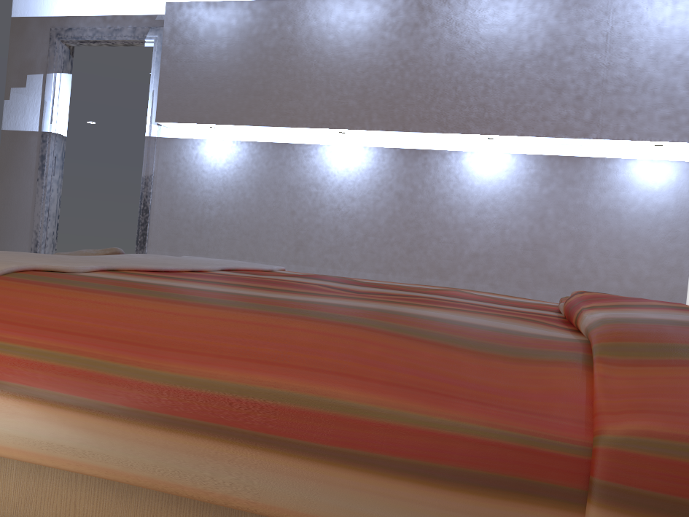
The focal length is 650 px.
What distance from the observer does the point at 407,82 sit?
3978 mm

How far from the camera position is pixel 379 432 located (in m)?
1.04

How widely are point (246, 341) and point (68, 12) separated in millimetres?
4758

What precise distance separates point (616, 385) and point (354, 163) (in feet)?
11.3

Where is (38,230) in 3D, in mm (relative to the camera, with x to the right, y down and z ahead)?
(-2375, -215, 5051)

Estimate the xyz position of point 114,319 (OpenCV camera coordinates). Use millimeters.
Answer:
(-453, 119, 1278)

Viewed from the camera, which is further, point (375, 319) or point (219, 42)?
point (219, 42)

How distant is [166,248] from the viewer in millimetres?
4721

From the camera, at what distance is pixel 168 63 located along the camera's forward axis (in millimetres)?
4481

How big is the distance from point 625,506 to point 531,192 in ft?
10.6

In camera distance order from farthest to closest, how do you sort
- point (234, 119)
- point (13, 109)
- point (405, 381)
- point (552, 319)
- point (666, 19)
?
point (13, 109), point (234, 119), point (666, 19), point (552, 319), point (405, 381)

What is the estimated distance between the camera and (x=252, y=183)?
4523 mm

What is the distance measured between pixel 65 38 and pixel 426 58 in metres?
2.89

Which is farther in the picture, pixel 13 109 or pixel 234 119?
pixel 13 109

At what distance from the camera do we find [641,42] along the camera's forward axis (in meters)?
3.58

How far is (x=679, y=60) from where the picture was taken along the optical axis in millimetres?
3524

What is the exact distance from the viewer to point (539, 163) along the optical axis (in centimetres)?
395

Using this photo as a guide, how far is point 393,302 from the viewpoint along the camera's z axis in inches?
60.4

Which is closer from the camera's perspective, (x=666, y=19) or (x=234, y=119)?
(x=666, y=19)

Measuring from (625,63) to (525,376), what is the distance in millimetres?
3123

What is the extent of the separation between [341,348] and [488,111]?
3008 mm

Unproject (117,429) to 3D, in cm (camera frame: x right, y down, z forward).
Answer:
(-41, 31, 117)

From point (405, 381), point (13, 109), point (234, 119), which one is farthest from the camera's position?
point (13, 109)
